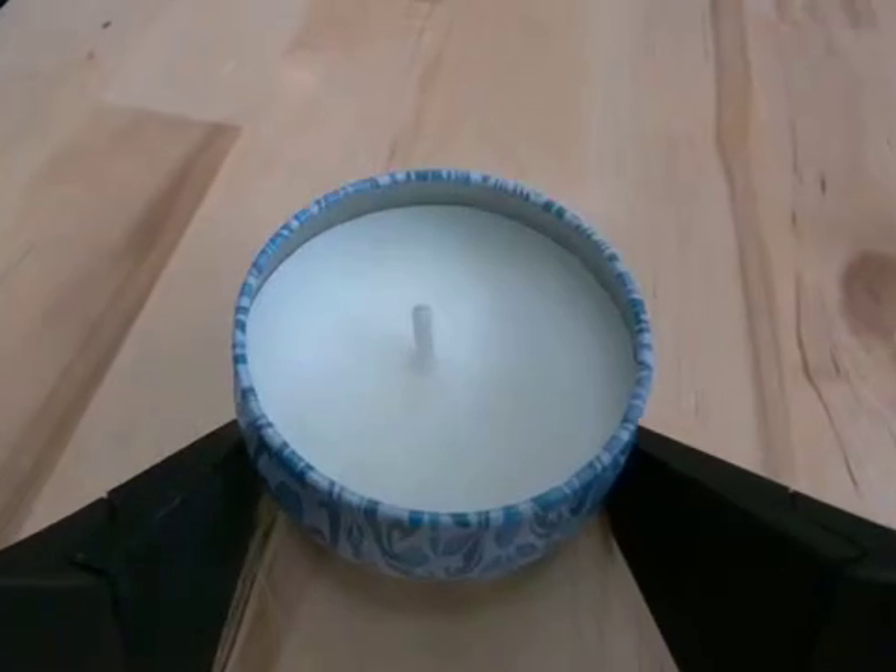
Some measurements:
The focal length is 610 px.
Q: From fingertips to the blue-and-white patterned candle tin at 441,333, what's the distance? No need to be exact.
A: approx 2 cm
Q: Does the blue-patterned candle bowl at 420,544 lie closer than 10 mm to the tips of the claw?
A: no
